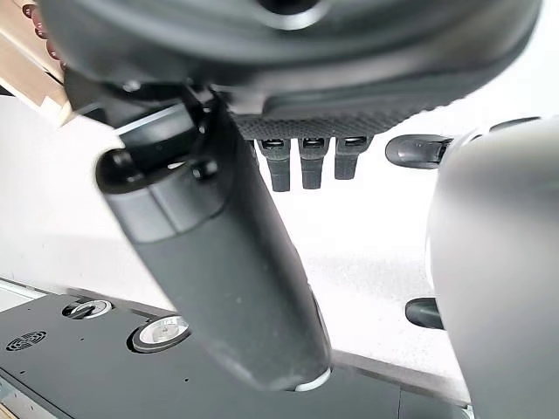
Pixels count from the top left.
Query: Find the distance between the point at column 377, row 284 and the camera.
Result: 22.4in.
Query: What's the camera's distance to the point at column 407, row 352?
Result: 22.0in.
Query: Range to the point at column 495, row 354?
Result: 3.6in.
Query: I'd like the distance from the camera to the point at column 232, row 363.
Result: 2.8in.
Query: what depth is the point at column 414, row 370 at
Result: 21.9in.
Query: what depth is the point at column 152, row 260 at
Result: 2.2in.
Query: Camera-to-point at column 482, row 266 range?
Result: 3.8in.
